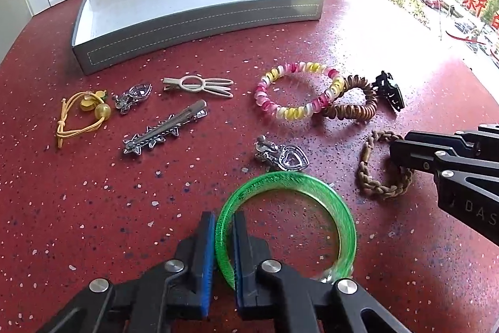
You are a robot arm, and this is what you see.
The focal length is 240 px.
Someone meant to say 'the left one' of the silver heart charm and the white clip seen at (200,85), as the camera sees them, but said 'the right one' by mistake. Which did they intend, the white clip seen at (200,85) or the silver heart charm?
the white clip
If the photo were rotated 180 degrees, would the silver heart charm be to the left or right of the silver spiked clip seen at (162,131)?
left
For a person standing where the camera is and facing the same way, which hand, left or right, is nearer to the silver spiked clip seen at (162,131)?
left
If this photo were rotated 180 degrees, which would then sit nearer the top edge, the silver heart charm or the white clip seen at (200,85)?
the silver heart charm
